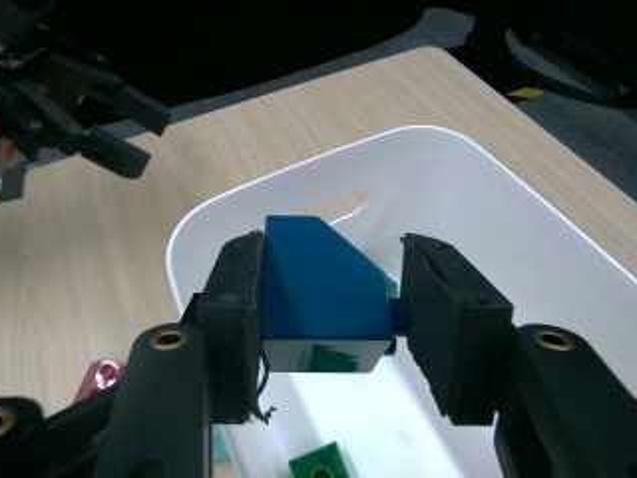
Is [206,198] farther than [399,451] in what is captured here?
Yes

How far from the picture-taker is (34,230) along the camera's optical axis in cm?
38.7

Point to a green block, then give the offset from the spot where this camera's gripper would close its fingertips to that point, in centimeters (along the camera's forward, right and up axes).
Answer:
(323,459), offset (14.6, 0.0, -12.5)

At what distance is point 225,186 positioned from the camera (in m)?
0.423

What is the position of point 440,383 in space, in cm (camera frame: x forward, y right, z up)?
(8.1, 2.3, -2.7)

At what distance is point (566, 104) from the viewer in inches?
59.02

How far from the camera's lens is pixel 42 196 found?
412 millimetres

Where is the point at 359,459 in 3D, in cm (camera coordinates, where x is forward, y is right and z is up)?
(28.1, 2.6, -14.3)

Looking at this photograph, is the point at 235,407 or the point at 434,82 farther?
the point at 434,82

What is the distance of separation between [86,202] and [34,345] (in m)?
0.147

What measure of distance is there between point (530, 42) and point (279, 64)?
43.01 inches

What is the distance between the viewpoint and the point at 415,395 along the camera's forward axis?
30.5 cm

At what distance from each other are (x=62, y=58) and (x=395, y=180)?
0.803ft

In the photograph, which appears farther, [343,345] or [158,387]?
[343,345]

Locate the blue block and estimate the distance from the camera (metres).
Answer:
(313, 285), 0.100 metres

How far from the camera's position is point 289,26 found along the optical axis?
40.65 inches

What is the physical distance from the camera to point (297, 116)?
1.595ft

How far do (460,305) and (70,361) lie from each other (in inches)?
13.11

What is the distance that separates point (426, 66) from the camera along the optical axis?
54.6 cm

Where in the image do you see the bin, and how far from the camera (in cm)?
(514,212), 23.7 cm
